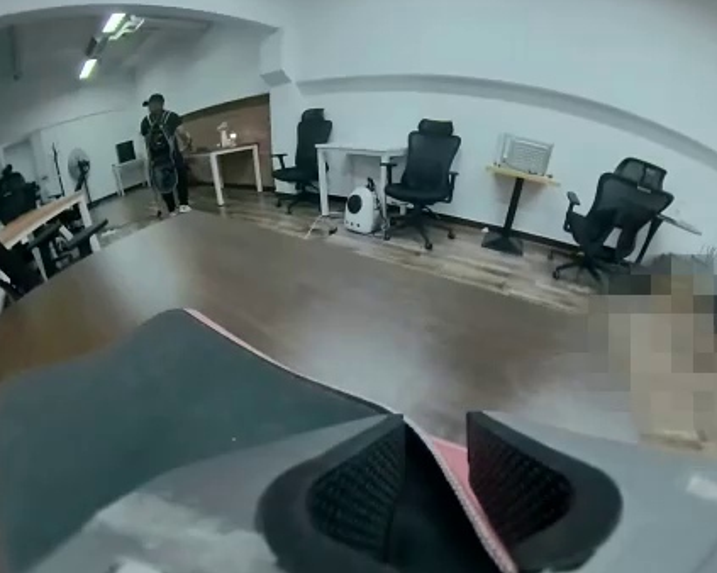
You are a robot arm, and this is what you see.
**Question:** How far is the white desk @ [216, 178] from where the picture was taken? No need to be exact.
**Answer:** 3.1 meters

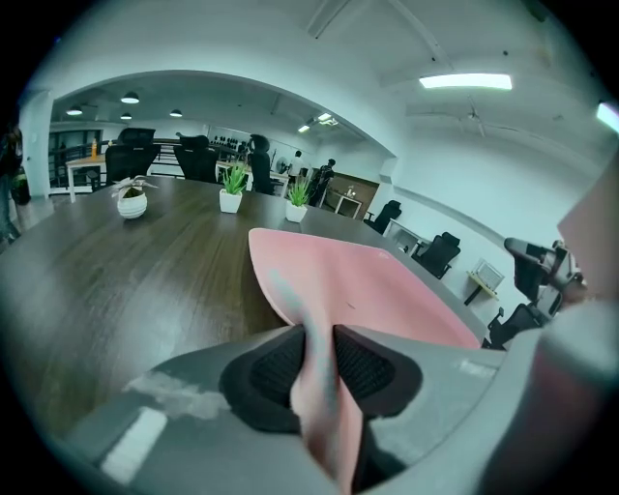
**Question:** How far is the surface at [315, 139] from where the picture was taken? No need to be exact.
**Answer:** 4.5 meters

